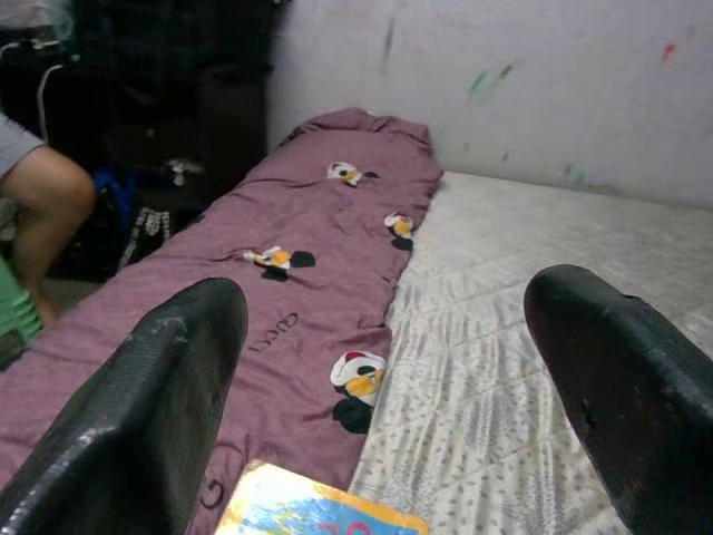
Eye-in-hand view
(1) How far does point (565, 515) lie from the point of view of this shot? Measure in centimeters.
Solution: 47.0 centimeters
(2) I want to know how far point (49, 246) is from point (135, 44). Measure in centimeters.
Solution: 51.3 centimeters
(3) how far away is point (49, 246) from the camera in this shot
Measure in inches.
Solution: 41.3 inches
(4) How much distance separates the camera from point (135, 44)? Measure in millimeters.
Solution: 1066 millimeters
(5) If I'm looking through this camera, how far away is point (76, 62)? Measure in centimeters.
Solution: 116.9 centimeters
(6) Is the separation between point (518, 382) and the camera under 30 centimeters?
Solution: no
